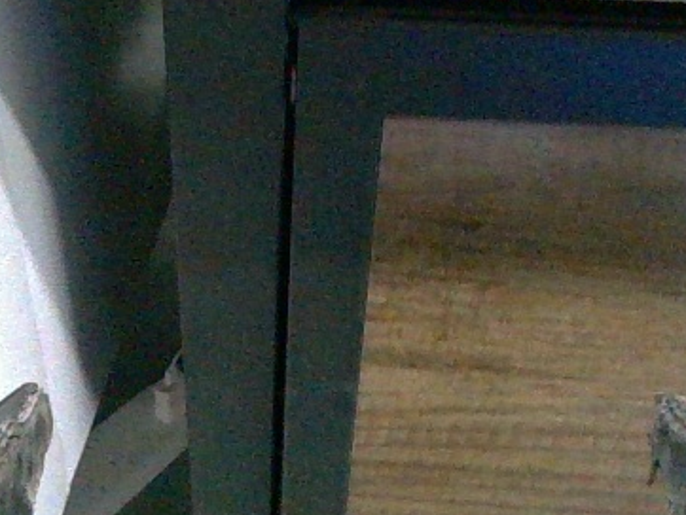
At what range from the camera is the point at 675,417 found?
0.326 feet

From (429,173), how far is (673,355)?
114 mm

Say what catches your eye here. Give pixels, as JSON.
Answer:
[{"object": "shelf", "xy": [235, 326]}]

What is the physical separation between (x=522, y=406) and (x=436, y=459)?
4.0 centimetres

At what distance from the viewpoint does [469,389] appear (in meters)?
0.27

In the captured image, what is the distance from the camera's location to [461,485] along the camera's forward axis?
305 mm

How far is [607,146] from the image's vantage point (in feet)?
0.71

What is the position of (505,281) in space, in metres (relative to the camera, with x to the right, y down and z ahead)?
(0.051, 0.008, 0.247)

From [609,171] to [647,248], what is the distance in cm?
3.4

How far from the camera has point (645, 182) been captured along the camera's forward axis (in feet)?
0.74

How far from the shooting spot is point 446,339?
261mm

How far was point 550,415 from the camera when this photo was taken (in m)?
0.28

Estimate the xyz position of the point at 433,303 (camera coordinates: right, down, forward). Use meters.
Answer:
(0.029, 0.015, 0.251)

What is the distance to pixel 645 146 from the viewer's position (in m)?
0.22
